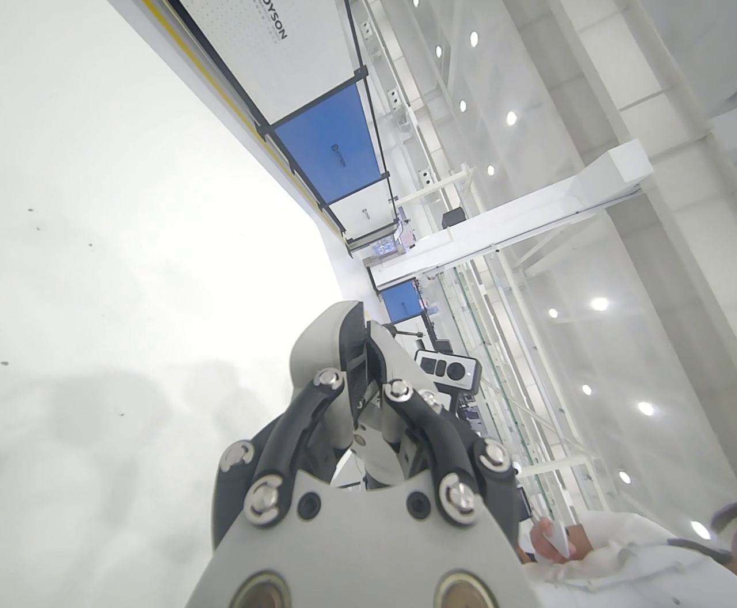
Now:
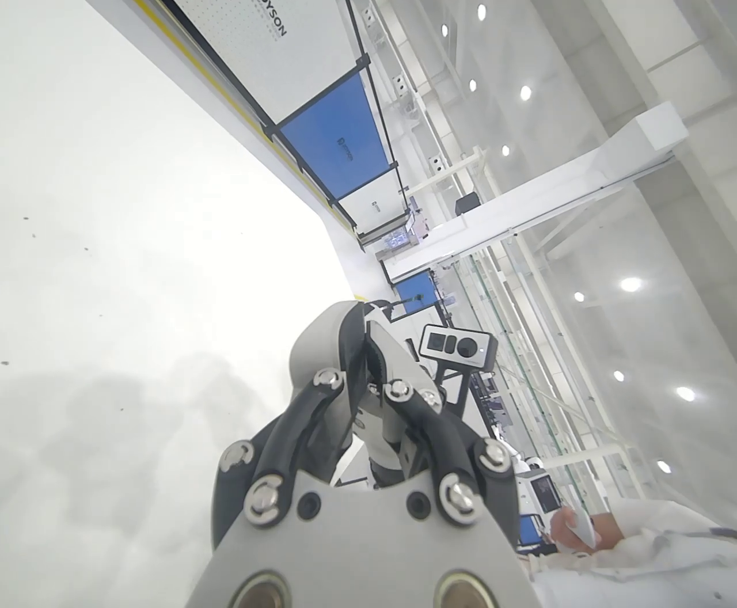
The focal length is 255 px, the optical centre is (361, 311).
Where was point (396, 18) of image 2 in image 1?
[393, 34]
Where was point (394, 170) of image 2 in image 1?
[385, 180]
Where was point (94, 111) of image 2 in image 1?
[101, 101]
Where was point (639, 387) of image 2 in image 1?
[605, 401]
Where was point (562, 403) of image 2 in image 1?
[535, 414]
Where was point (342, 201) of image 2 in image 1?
[332, 206]
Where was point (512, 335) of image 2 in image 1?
[490, 346]
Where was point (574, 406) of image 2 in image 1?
[546, 417]
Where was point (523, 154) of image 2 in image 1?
[507, 175]
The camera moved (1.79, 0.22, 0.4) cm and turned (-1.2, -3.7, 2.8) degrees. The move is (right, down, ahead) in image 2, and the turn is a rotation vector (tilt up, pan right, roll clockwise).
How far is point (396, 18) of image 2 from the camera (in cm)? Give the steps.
In image 1: (393, 34)
Lens distortion: small
With the camera's turn undone = (393, 34) rotated by (1.2, 3.7, -2.8) degrees = (397, 18)
Disparity in x = 397 − 396 = 1 px, too small to triangulate
Depth ≈ 429.9 cm
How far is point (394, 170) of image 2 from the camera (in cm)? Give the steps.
In image 1: (385, 180)
Lens distortion: small
With the camera's turn undone = (385, 180) rotated by (1.2, 3.7, -2.8) degrees = (395, 171)
Disparity in x = 395 − 394 = 1 px, too small to triangulate
Depth ≈ 239.2 cm
